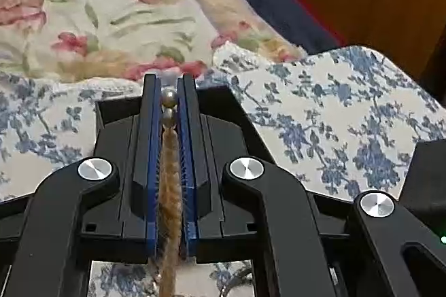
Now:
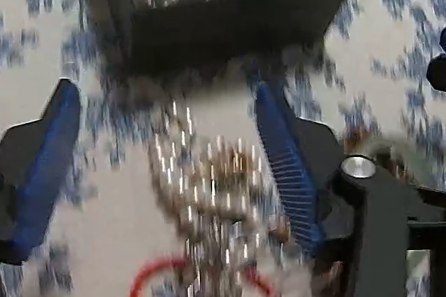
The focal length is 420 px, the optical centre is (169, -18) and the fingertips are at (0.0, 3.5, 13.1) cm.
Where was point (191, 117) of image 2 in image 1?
[171, 281]
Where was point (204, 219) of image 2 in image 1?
out of view
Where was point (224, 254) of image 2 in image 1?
out of view
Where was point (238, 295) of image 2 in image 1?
out of view
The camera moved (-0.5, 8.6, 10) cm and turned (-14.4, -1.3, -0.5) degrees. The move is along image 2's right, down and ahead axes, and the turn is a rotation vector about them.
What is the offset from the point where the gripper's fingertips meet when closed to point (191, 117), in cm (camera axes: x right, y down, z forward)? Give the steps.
In image 1: (171, 281)
Lens distortion: too large to triangulate
Depth ≈ 20.5 cm
Right of the camera ≈ 1.1 cm
Down from the camera ≈ 6.8 cm
From the fingertips = (right, down, depth) − fingertips = (1.1, 6.8, 20.5) − (0.0, 3.5, 13.1) = (1.1, 3.3, 7.4) cm
Between the fingers? no
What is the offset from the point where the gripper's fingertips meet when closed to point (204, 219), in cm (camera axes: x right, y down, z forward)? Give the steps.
In image 1: out of view, so can't triangulate
Depth ≈ 15.5 cm
Right of the camera ≈ 1.5 cm
Down from the camera ≈ 9.9 cm
From the fingertips = (right, down, depth) − fingertips = (1.5, 9.9, 15.5) − (0.0, 3.5, 13.1) = (1.5, 6.4, 2.4) cm
Between the fingers? no
